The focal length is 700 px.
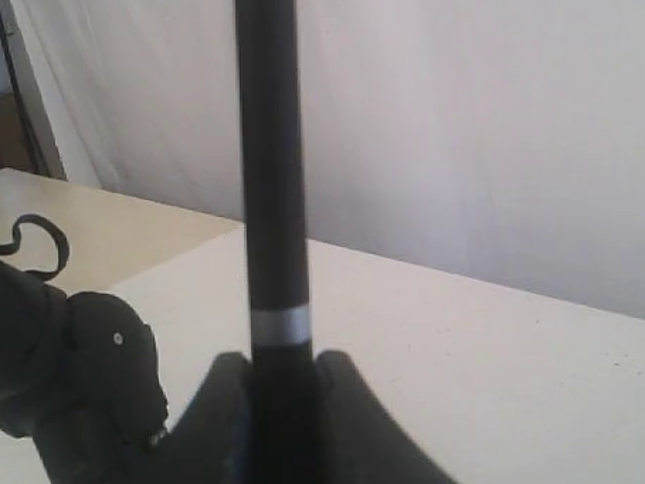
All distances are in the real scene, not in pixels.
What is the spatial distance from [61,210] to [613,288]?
123.3 cm

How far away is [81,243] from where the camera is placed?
1310mm

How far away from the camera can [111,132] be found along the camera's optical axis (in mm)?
1817

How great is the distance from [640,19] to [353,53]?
0.40m

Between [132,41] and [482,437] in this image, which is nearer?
[482,437]

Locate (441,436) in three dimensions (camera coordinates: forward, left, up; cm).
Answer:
(57.9, -9.5, -15.6)

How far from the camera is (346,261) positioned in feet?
3.14

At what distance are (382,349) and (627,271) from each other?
0.912 ft

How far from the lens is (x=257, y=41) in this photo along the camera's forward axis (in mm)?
96

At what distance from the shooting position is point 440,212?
3.145 ft

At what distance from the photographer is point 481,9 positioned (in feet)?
2.58

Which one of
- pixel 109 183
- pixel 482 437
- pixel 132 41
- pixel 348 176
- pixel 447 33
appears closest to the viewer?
pixel 482 437

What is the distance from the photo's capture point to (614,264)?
2.573ft

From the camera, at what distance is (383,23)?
35.70 inches

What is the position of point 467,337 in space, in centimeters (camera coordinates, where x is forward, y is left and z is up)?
(71.6, -14.3, -9.4)

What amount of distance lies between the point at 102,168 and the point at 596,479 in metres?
1.72

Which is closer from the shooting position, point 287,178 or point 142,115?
point 287,178

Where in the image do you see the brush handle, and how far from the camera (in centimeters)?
[275,195], 9.9 centimeters
